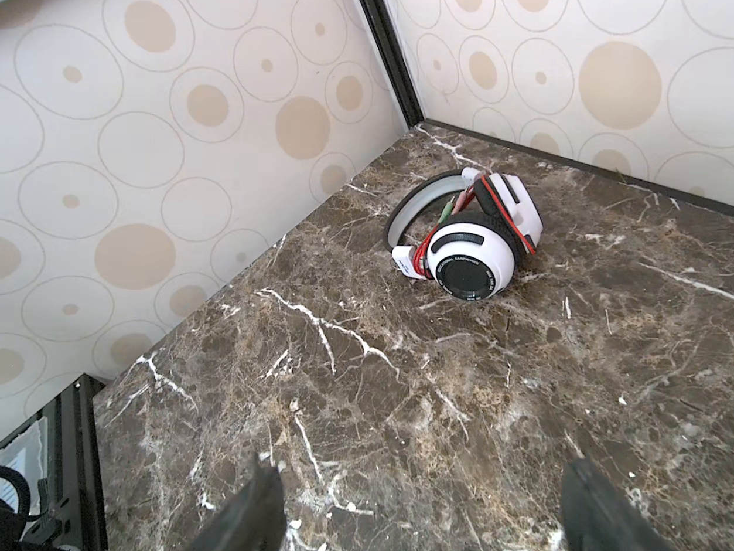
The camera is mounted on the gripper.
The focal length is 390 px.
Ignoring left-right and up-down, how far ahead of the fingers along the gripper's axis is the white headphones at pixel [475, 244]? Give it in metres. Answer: 0.306 m more.
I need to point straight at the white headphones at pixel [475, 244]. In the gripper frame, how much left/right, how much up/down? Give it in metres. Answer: Move 0.055 m right and 0.086 m down.
